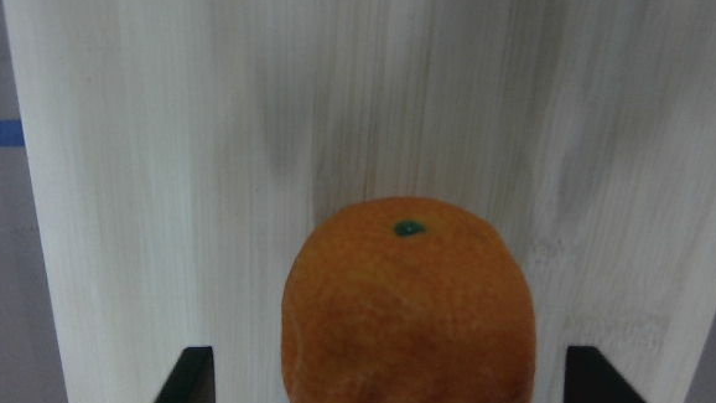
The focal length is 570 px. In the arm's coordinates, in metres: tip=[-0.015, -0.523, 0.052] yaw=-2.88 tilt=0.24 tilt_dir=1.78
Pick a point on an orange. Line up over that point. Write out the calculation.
Orange: at (408, 327)
Where the gripper would land: (384, 362)
Gap right in the picture ≈ 0.004 m
Gap up in the picture ≈ 0.026 m
Picture right, in the arm's axes = (cos(yaw), sin(yaw)) = (cos(-2.88), sin(-2.88)) = (-0.966, -0.259)
Picture up, in the arm's axes = (-sin(yaw), cos(yaw)) = (0.259, -0.966)
Move = gap right * picture right + gap up * picture up = 0.004 * (-0.966, -0.259) + 0.026 * (0.259, -0.966) = (0.003, -0.026) m
New position = tip + move = (-0.015, -0.523) + (0.003, -0.026) = (-0.012, -0.549) m
Distance to move = sqrt(0.003^2 + (-0.026)^2) = 0.026 m
Lined up already (within 0.02 m)? 0.026 >= 0.02, so no
